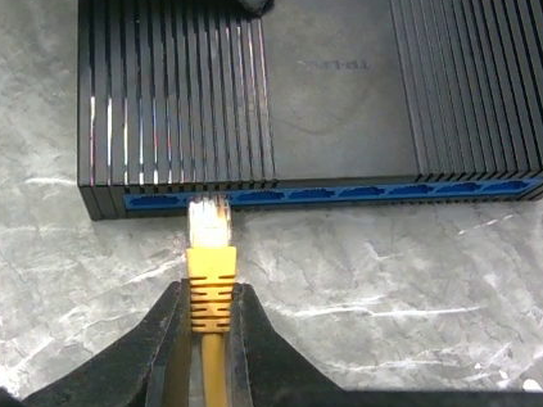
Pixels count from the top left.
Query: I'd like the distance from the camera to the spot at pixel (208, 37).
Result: 15.1cm.
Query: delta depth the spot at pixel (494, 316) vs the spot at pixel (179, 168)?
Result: 3.2cm.
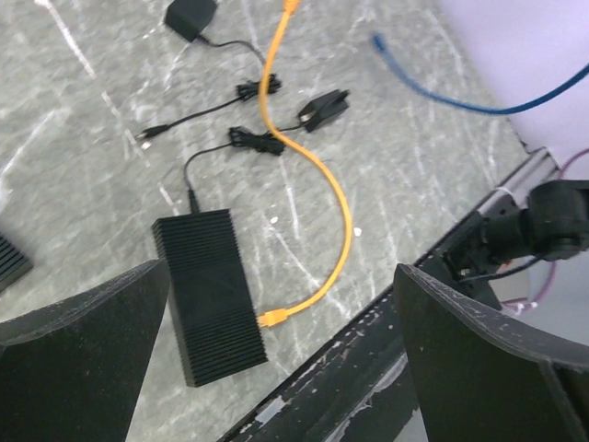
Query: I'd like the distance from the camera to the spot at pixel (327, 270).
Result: 42.7cm.
